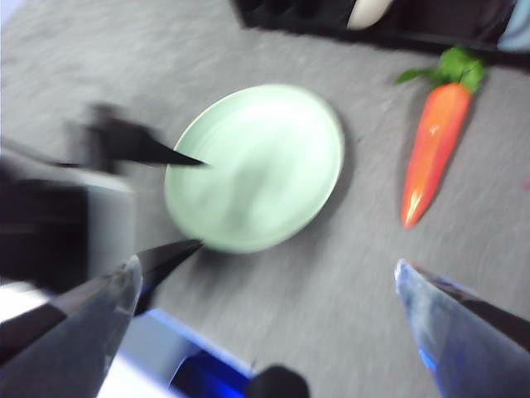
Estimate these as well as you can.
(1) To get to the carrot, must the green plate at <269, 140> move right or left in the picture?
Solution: Right
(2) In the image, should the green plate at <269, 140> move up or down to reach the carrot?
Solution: Up
